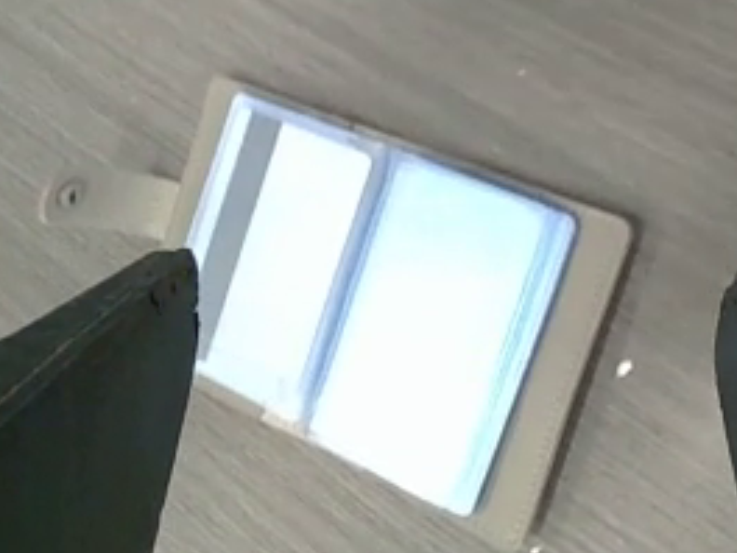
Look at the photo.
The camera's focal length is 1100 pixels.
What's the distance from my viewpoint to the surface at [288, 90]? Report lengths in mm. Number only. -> 374
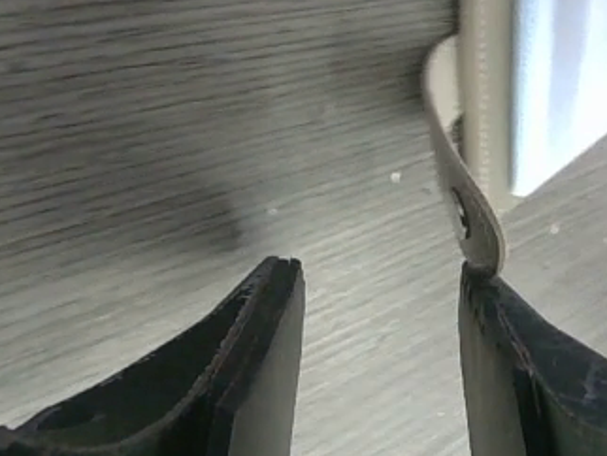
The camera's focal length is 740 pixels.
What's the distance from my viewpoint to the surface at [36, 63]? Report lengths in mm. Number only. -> 106
